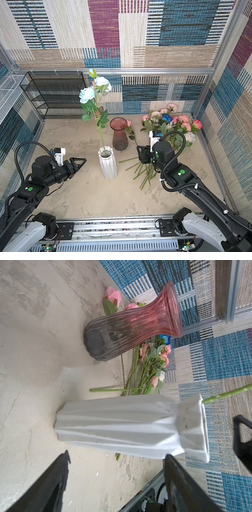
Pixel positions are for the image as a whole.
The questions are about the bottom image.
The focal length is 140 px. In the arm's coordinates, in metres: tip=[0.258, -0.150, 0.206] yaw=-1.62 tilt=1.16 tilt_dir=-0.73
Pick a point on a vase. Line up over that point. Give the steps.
Vase: pixel (119, 425)
Where the gripper would land: (0, 448)
Error right in the image ≈ 0.074 m
Error up in the image ≈ 0.027 m
Image right, in the arm's axes = (cos(yaw), sin(yaw)) = (cos(-1.62), sin(-1.62)) = (-0.049, -0.999)
Image up, in the arm's axes = (-sin(yaw), cos(yaw)) = (0.999, -0.049)
Move = error right * image right + error up * image up = 0.074 * (-0.049, -0.999) + 0.027 * (0.999, -0.049) = (0.023, -0.075) m
Target = tip + move = (0.258, -0.150) + (0.023, -0.075) = (0.281, -0.225) m
Distance to move = sqrt(0.023^2 + (-0.075)^2) = 0.078 m
Lined up before moving (within 0.02 m)? 0.078 >= 0.02, so no
